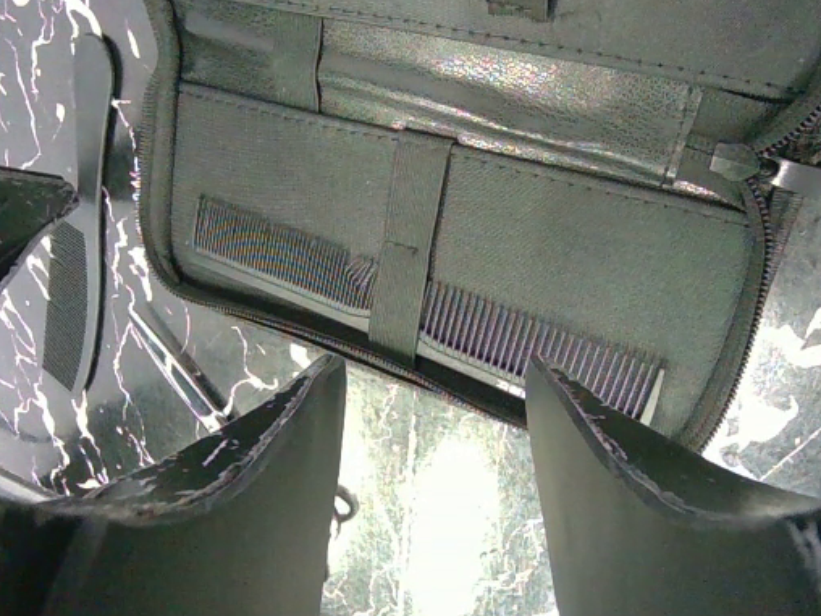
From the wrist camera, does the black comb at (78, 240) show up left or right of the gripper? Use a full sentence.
In this image, the black comb at (78, 240) sits on the gripper's left.
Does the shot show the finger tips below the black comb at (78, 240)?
Yes.
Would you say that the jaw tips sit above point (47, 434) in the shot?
Yes.
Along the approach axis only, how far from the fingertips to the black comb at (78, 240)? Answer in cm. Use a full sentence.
The fingertips would come level with the black comb at (78, 240) after a forward move of 13.4 cm.
